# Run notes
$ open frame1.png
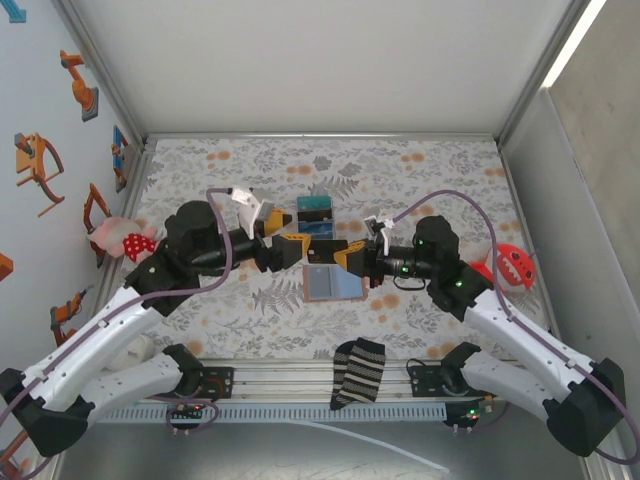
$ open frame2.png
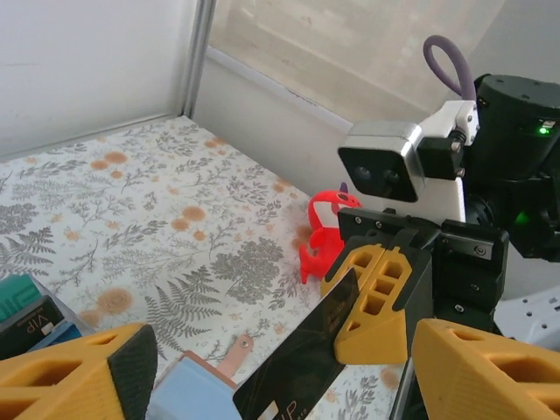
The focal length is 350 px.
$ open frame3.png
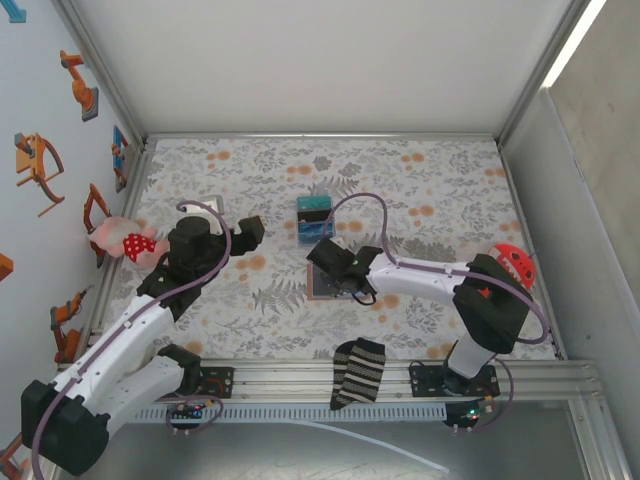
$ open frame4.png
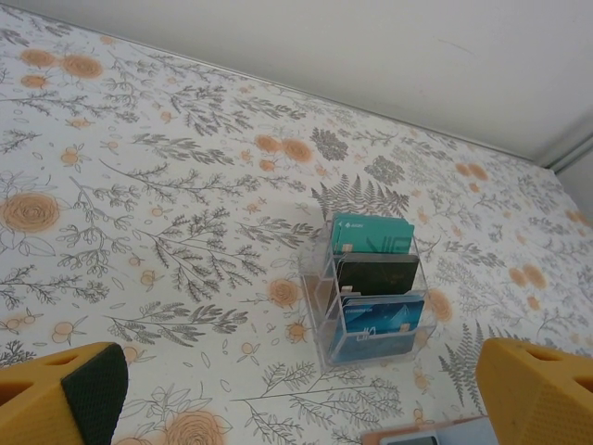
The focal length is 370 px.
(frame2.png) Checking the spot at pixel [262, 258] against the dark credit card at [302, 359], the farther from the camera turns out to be the spot at pixel [262, 258].
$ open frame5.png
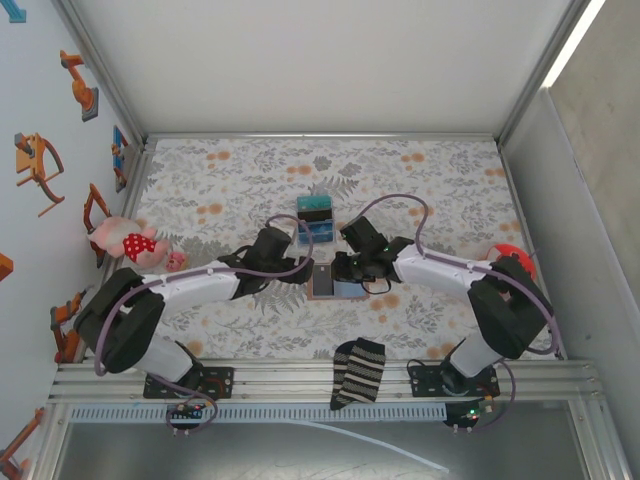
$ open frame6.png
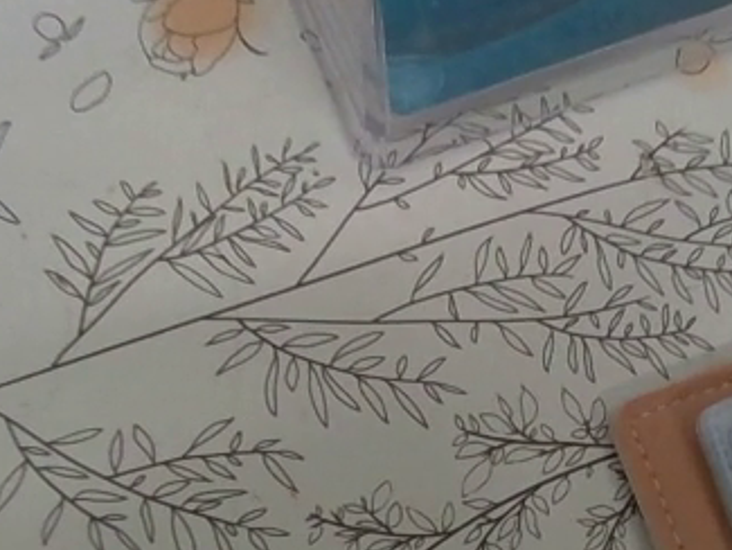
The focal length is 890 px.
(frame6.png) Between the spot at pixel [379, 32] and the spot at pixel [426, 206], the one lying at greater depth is the spot at pixel [426, 206].
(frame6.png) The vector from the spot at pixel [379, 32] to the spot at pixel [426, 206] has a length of 3.3 cm.
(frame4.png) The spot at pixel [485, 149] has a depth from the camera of 70.2 cm.
